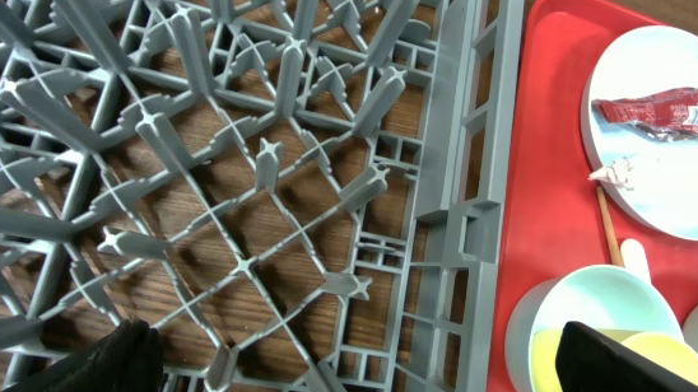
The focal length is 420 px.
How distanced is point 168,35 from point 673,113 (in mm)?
390

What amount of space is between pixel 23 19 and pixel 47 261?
14.5cm

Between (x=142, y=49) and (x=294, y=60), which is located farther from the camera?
(x=142, y=49)

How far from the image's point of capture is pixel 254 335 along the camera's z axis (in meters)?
0.242

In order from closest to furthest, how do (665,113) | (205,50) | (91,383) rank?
(91,383), (205,50), (665,113)

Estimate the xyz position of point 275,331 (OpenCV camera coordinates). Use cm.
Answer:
(-4.5, 8.3, 25.5)

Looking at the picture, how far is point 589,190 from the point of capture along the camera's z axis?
0.324 m

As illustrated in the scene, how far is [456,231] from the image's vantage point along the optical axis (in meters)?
0.219

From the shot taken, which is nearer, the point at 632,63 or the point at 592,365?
the point at 592,365

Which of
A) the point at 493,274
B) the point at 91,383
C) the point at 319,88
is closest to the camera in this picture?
the point at 91,383

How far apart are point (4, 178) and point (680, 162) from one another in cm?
48.4

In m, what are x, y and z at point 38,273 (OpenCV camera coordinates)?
(-0.174, 0.043, 0.235)

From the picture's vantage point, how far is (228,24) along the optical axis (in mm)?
269

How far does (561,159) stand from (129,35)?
319 millimetres

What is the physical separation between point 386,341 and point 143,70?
0.739ft

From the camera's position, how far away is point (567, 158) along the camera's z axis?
1.067 ft

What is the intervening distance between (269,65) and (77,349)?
0.204 m

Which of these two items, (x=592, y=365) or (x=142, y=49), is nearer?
(x=592, y=365)

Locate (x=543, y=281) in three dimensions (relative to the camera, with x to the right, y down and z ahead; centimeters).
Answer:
(14.5, 6.4, 30.3)

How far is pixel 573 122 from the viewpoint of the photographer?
0.332m

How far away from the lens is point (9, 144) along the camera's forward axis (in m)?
0.231

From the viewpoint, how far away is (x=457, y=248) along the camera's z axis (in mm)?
213

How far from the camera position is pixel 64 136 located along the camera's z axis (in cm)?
21.2
